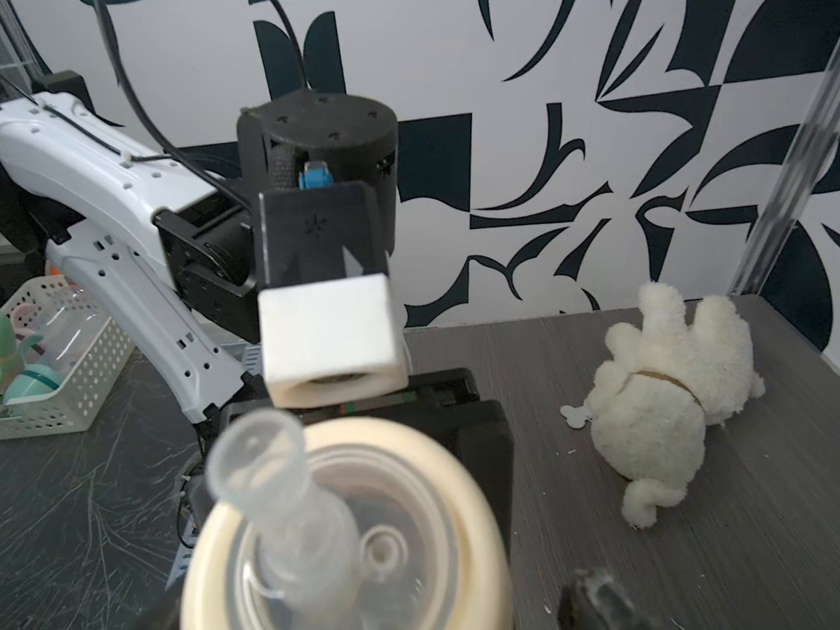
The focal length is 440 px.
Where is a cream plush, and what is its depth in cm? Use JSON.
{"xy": [648, 417], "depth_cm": 44.0}
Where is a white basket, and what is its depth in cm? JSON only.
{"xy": [60, 411], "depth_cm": 59.4}
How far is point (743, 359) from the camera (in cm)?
49.6
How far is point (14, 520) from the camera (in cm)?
53.2
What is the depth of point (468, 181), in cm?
65.1
